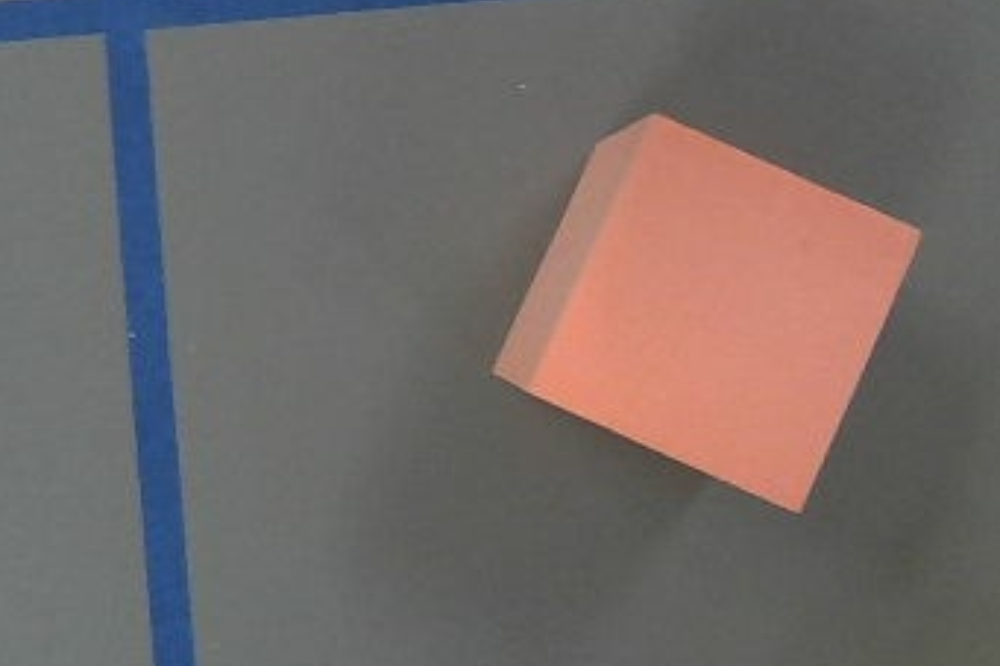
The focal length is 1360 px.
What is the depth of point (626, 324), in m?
0.271
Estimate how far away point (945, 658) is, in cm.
33.4
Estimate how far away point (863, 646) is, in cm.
33.4
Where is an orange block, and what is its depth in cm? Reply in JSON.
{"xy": [714, 312], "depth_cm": 27.1}
